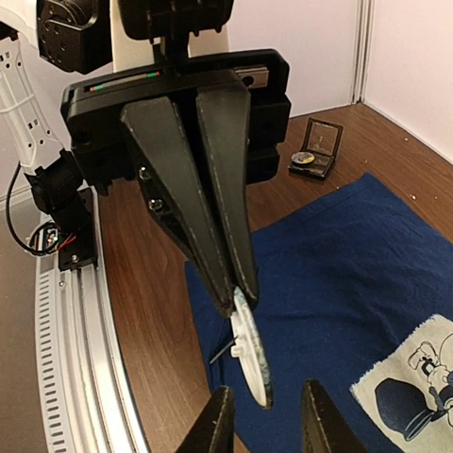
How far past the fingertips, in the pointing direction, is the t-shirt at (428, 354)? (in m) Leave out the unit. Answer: 0.180
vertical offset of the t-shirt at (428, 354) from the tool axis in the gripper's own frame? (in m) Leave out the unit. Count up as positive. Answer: -0.193
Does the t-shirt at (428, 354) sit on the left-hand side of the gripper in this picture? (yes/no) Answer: no
